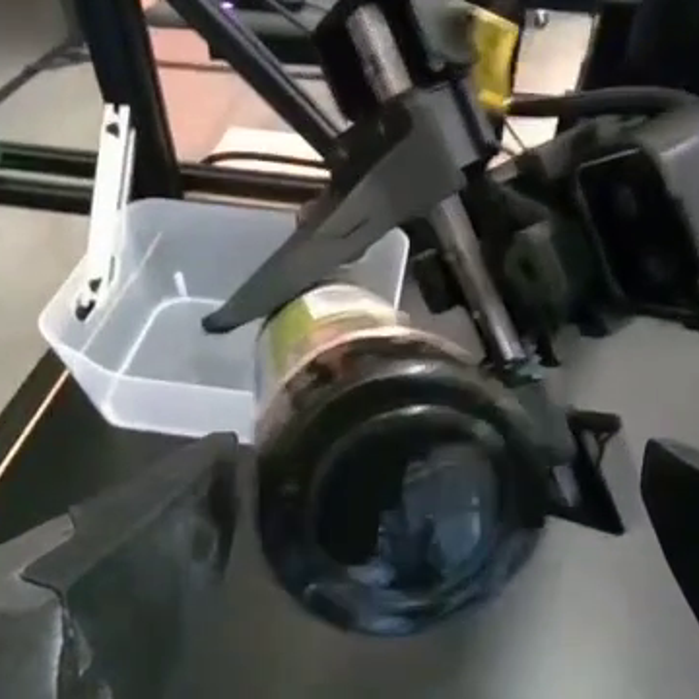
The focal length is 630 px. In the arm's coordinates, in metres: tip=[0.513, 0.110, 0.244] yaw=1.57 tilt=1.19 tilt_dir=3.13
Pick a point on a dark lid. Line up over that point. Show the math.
Dark lid: at (402, 507)
Spot straight below the gripper: (448, 460)
Error right in the image ≈ -0.008 m
Error up in the image ≈ -0.014 m
Image right, in the arm's axes = (cos(yaw), sin(yaw)) = (cos(1.57), sin(1.57)) = (0.001, 1.000)
Image up, in the arm's axes = (-sin(yaw), cos(yaw)) = (-1.000, 0.001)
Move = error right * image right + error up * image up = -0.008 * (0.001, 1.000) + (-0.014) * (-1.000, 0.001) = (0.014, -0.008) m
New position = tip + move = (0.513, 0.110) + (0.014, -0.008) = (0.527, 0.102) m
Distance to move = sqrt(0.014^2 + (-0.008)^2) = 0.016 m
Lined up before the move (within 0.02 m)? 0.016 < 0.02, so yes
